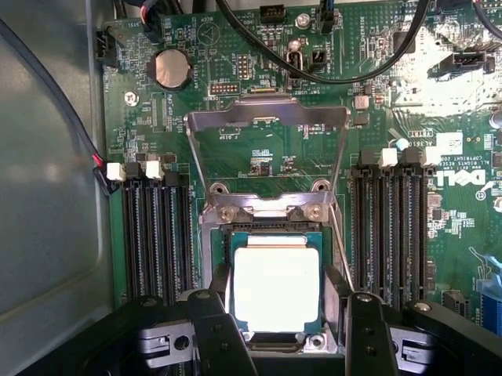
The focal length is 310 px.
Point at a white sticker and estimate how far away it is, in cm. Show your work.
Location: (450, 141)
Opposite edges: (436, 143), (462, 143)
Apparent size = 462 - 436 = 26 px
True size ~ 1.3 cm
Depth = focal length * true size / apparent size = 310 * 1.3 / 26 = 15.5 cm
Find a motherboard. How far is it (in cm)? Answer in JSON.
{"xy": [438, 99], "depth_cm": 16.1}
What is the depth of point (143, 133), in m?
0.173
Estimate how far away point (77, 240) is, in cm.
15.2
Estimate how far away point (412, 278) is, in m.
0.163
